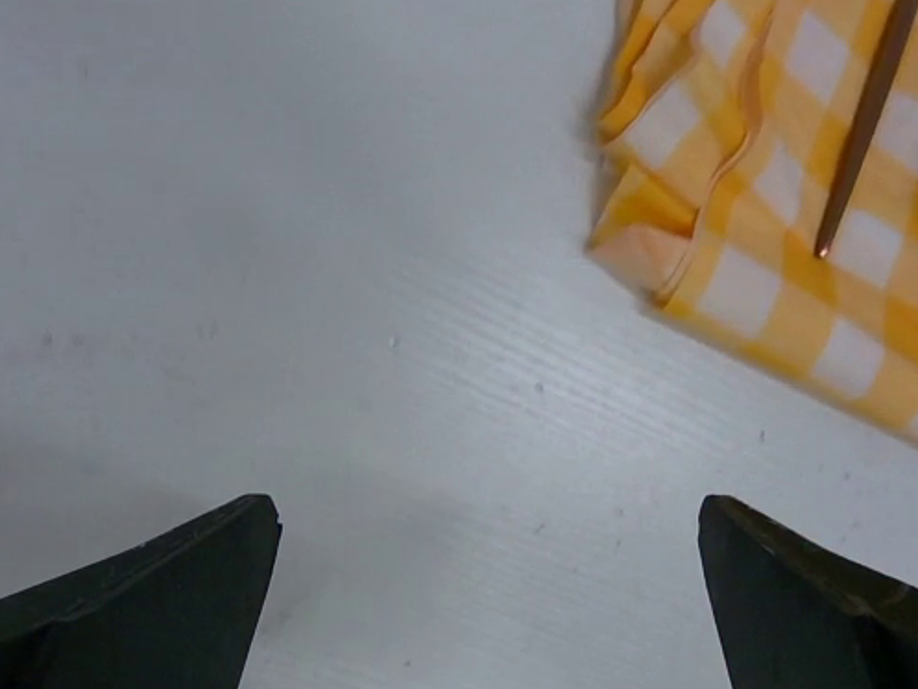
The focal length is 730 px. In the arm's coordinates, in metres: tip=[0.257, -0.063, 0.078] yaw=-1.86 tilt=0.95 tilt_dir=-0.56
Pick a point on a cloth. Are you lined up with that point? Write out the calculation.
Cloth: pixel (917, 327)
Spot straight below the gripper: (420, 483)
Error right in the image ≈ 0.187 m
Error up in the image ≈ 0.053 m
Image right, in the arm's axes = (cos(yaw), sin(yaw)) = (cos(-1.86), sin(-1.86)) = (-0.285, -0.958)
Image up, in the arm's axes = (-sin(yaw), cos(yaw)) = (0.958, -0.285)
Move = error right × image right + error up × image up = 0.187 × (-0.285, -0.958) + 0.053 × (0.958, -0.285) = (-0.003, -0.194) m
New position = tip + move = (0.257, -0.063) + (-0.003, -0.194) = (0.254, -0.257) m
Distance to move = √((-0.003)² + (-0.194)²) = 0.194 m
Lined up (within 0.02 m)? 0.194 ≥ 0.02, so no
